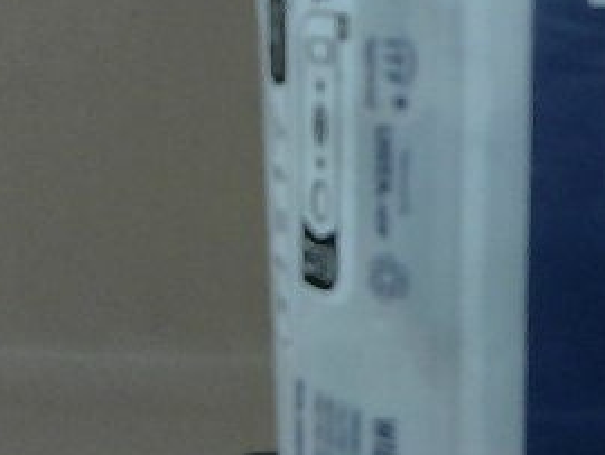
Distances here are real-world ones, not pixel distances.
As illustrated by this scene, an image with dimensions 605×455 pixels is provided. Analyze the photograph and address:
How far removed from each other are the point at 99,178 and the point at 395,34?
0.291 ft

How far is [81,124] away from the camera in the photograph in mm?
186

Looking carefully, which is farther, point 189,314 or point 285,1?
point 189,314

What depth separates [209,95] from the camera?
18.5cm

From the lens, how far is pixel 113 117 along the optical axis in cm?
18.6

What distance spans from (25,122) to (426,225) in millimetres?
92

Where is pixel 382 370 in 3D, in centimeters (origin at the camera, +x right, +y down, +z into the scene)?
(1.0, 1.7, 12.6)

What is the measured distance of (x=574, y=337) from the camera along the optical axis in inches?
4.70

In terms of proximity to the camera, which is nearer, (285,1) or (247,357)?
(285,1)

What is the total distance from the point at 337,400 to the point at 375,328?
0.038 ft

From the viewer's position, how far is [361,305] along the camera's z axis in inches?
4.92

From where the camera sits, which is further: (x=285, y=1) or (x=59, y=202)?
(x=59, y=202)

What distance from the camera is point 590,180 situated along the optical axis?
114 millimetres

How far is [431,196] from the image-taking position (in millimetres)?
118

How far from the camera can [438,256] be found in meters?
0.119

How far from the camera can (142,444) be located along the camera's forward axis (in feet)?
0.663

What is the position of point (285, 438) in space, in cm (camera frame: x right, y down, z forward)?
(-0.2, 2.7, 14.2)

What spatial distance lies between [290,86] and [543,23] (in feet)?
0.107

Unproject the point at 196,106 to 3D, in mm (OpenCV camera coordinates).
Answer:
(-19, -21, 186)

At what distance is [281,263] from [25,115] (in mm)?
70
